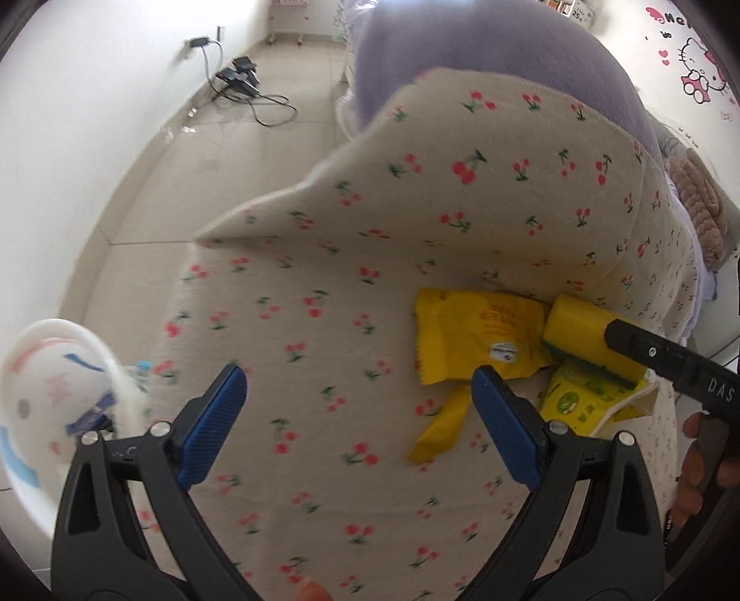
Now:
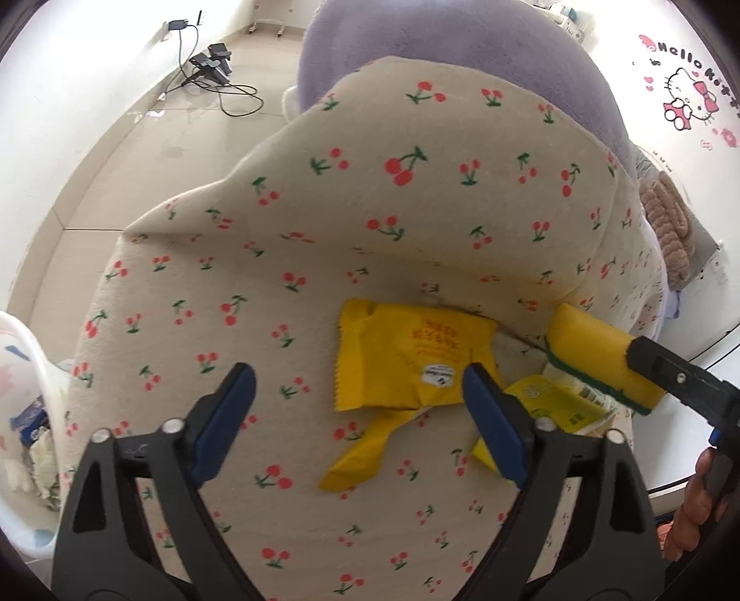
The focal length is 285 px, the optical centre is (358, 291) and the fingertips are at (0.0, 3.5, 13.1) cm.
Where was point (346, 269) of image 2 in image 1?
[415, 262]
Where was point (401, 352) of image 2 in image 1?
[472, 332]
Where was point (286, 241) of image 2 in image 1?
[363, 238]
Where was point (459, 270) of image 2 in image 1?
[515, 257]
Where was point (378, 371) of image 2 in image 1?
[455, 349]
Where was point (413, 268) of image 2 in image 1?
[474, 258]
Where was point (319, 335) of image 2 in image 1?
[396, 322]
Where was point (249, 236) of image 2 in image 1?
[325, 236]
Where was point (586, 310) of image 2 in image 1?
[626, 288]
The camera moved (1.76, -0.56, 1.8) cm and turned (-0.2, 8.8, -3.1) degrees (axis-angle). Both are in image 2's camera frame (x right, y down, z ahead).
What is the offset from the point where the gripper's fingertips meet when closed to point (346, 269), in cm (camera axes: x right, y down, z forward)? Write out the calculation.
In image 1: (415, 262)
Lens distortion: small
Without the rotation = (415, 262) rotated by (0.2, -8.8, 3.1) degrees = (372, 263)
Disparity in x = 372 − 346 = 26 px
Pixels from centre = 372 − 358 = 14 px
Depth = (focal length × move right − pixels from centre × move ahead) / disparity = (285 × 1.76 − 14 × 1.8) / 26 = (501.6 − 25.2) / 26 = 476.4 / 26 = 18.3 cm
Right of the camera = (x − centre x) × depth / focal length = (346 − 358) × 18.3 / 285 = -0.8 cm
Down from the camera = (y − centre y) × depth / focal length = (269 − 291) × 18.3 / 285 = -1.4 cm
Offset = (right, down, depth) − fingertips = (-0.8, -1.4, 18.3) − (0.0, 3.5, 13.1) = (-0.8, -4.9, 5.2) cm
Would closing now pinch that exact spot? no
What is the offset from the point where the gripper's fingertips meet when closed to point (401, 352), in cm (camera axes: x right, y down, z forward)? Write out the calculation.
In image 1: (472, 332)
Lens distortion: too large to triangulate
Estimated depth ≈ 14.7 cm
Right of the camera = (x − centre x) × depth / focal length = (401 − 358) × 14.7 / 285 = 2.2 cm
Down from the camera = (y − centre y) × depth / focal length = (352 − 291) × 14.7 / 285 = 3.1 cm
Offset = (right, down, depth) − fingertips = (2.2, 3.1, 14.7) − (0.0, 3.5, 13.1) = (2.2, -0.4, 1.6) cm
Would closing now pinch that exact spot? no
